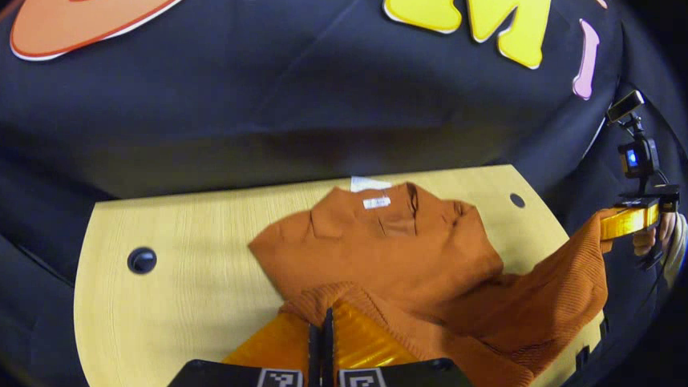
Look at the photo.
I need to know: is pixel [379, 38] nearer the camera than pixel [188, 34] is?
no
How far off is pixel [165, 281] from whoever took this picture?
~28.1 cm
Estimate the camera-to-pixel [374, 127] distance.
~34.3 cm
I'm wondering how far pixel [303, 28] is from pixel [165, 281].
~39.9 cm
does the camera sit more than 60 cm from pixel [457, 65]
no
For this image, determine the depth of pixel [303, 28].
~19.6 cm
